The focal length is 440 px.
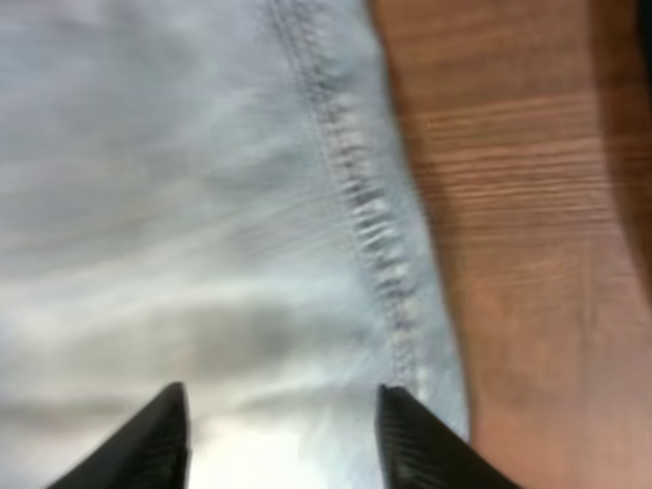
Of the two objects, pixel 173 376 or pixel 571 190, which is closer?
pixel 571 190

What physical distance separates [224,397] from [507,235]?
0.121m

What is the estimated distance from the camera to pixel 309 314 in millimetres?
162

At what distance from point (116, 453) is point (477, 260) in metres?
0.122

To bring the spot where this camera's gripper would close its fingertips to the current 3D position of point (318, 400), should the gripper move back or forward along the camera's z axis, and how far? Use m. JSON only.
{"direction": "forward", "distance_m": 0.073}

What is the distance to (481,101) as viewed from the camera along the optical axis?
13.9 cm

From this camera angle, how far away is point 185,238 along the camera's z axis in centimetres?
16.2

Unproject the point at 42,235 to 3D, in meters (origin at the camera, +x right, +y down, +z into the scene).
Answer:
(-0.115, -0.004, 0.170)

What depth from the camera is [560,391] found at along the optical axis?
15.5 centimetres

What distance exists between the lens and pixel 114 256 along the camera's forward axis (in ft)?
0.550

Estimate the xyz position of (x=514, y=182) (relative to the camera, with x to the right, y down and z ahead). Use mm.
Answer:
(59, -19, 143)

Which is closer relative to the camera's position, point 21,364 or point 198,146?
point 198,146

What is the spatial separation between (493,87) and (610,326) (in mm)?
85

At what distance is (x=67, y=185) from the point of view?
0.164 metres

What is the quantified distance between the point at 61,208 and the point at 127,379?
0.246 ft

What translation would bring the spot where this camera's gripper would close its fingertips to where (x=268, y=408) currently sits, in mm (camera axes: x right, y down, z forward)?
(-16, 30, 77)

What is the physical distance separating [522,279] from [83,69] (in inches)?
6.70

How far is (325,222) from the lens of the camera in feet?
0.504

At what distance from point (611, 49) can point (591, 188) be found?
4.0cm

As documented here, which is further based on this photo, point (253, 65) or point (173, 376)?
point (173, 376)

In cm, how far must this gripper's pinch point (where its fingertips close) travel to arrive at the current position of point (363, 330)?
6.8

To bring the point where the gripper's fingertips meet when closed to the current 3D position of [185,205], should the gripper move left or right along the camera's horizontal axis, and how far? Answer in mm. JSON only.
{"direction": "left", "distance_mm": 45}

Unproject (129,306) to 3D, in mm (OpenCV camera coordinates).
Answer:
(-79, 25, 171)

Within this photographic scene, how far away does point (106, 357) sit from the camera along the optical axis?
17.8 cm

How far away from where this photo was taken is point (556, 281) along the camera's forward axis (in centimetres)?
14.8
